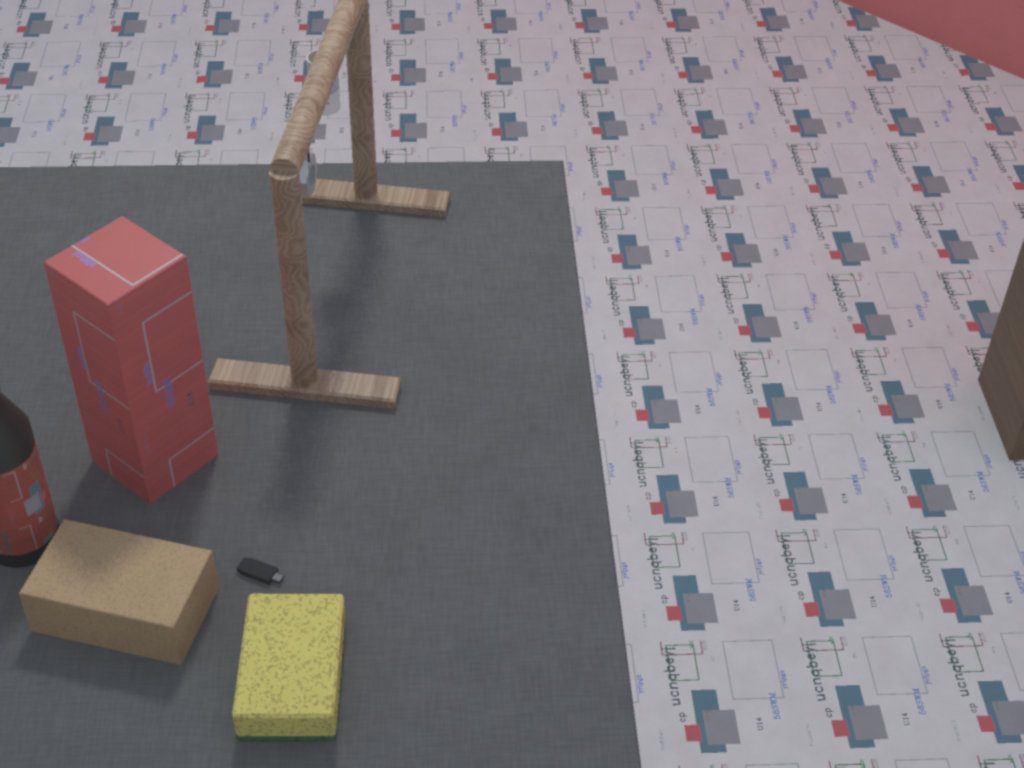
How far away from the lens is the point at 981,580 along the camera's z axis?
91.66 inches

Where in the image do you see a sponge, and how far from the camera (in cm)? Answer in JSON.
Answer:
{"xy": [290, 668], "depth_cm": 105.9}

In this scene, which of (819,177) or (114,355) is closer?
(114,355)

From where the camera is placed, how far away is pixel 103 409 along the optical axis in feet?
3.819

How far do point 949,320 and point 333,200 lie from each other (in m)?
1.602

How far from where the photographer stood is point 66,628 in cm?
110.0

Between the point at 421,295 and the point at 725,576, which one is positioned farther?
the point at 725,576

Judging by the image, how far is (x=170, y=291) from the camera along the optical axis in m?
1.105

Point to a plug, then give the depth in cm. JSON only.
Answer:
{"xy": [259, 571], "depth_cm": 115.2}

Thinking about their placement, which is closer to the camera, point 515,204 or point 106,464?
point 106,464

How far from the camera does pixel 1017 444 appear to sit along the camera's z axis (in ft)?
8.136

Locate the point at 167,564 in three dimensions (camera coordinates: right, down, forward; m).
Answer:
(-0.249, 0.130, 1.105)

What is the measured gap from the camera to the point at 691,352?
268.1 cm

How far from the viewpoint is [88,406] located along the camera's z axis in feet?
3.873

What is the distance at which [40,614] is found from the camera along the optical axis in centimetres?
109.6

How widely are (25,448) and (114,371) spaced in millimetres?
83

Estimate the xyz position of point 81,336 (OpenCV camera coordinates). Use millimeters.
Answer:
(-314, -35, 1118)

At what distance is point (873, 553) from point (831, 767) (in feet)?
1.307
